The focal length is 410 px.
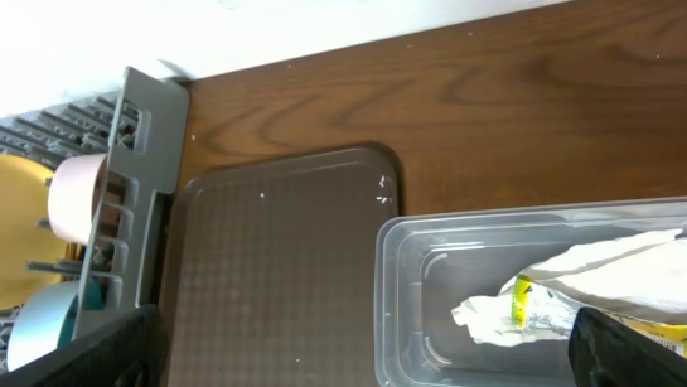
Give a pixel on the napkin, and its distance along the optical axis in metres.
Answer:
[644, 276], 0.307 metres

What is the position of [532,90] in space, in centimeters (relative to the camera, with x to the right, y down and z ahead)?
(19.7, -10.7, 41.4)

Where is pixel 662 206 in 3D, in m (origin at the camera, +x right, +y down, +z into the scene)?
(0.214, 0.008, 0.262)

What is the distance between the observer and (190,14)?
484 millimetres

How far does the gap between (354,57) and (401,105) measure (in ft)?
0.32

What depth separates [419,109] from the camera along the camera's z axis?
0.46m

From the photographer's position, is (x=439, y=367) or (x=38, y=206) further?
(x=38, y=206)

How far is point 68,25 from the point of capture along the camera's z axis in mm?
513

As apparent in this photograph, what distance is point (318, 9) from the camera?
1.528 feet

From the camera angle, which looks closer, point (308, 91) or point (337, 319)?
point (337, 319)

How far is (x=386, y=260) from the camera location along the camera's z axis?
32.0cm

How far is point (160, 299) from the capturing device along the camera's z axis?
0.52 metres

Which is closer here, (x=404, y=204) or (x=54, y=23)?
(x=404, y=204)

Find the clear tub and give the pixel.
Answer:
(398, 296)

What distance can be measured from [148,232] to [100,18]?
26.3 cm

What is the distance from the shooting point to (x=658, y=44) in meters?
0.38

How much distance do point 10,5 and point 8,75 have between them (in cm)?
18.0

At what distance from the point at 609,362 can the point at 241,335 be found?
433 mm

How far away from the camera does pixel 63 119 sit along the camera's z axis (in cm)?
58.6
